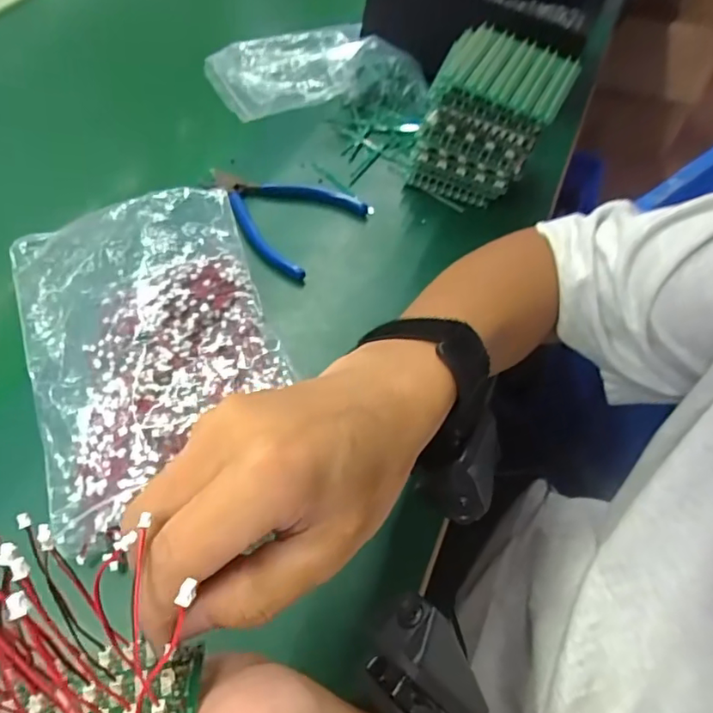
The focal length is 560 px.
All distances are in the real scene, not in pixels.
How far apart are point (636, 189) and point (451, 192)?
1.684 metres

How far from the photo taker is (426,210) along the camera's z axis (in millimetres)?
522

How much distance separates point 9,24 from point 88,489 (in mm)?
760

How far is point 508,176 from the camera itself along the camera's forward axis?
0.489 metres

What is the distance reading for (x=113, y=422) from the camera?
1.077 ft

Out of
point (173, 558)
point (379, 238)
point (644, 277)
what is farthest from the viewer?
point (379, 238)

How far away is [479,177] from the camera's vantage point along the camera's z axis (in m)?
0.503

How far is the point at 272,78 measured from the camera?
1.768ft

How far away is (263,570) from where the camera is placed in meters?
0.180

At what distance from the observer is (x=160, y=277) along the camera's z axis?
0.416 metres

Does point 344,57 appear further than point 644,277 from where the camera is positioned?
Yes

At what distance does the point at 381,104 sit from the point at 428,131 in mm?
148

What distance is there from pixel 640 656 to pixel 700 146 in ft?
6.898

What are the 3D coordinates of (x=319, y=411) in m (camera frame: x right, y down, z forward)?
(-0.013, 0.019, 0.191)

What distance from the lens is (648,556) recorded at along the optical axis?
32.3 cm

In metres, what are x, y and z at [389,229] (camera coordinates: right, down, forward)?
(0.030, -0.114, 0.499)

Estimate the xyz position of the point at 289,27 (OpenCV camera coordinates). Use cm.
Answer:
(-16.0, -78.1, 132.5)

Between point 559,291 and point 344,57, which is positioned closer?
point 559,291

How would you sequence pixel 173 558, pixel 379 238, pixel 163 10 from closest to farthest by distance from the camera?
pixel 173 558
pixel 379 238
pixel 163 10

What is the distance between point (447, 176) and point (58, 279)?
340 mm

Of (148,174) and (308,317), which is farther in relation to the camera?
(148,174)

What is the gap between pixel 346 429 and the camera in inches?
7.55

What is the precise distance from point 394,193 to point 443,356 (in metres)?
0.326
